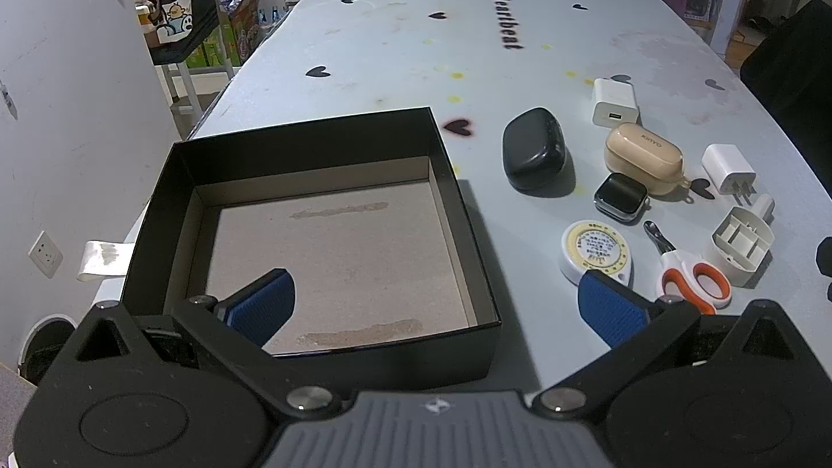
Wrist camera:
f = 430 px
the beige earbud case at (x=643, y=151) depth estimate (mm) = 321
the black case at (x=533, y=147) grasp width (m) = 0.053
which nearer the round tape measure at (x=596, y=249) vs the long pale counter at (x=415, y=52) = round tape measure
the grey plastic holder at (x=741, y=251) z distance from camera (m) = 0.268
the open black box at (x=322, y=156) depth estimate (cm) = 31.2
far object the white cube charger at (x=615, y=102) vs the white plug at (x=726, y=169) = white cube charger
